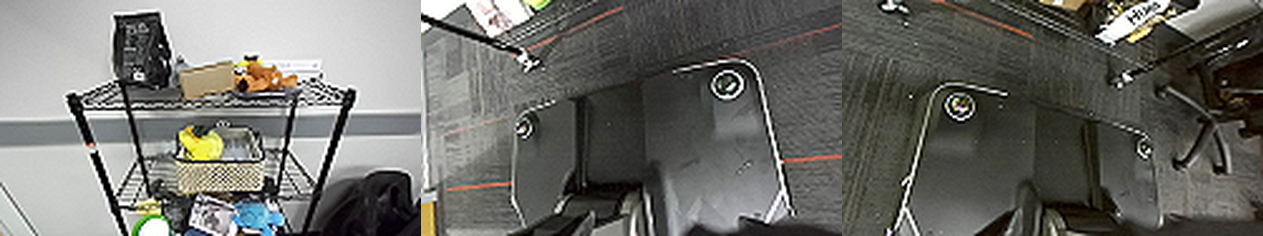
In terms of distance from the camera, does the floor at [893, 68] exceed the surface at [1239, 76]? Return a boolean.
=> False
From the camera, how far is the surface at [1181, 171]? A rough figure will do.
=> Looks like 122 centimetres.
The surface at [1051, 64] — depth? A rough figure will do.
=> I'd say 92 centimetres.
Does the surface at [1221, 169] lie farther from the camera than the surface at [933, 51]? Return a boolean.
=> True
